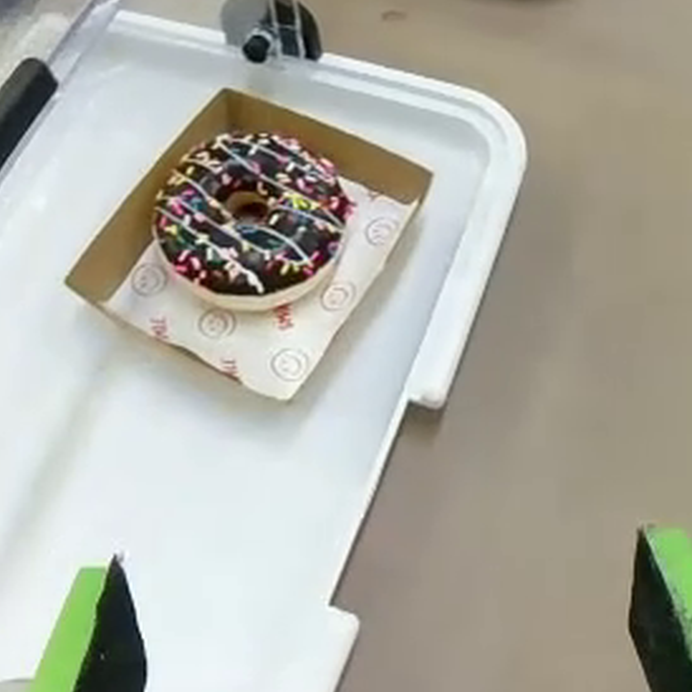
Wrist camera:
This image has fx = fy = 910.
(1) Set the gripper width for the donut at (253, 210): how wide is it?
Solution: about 9 cm
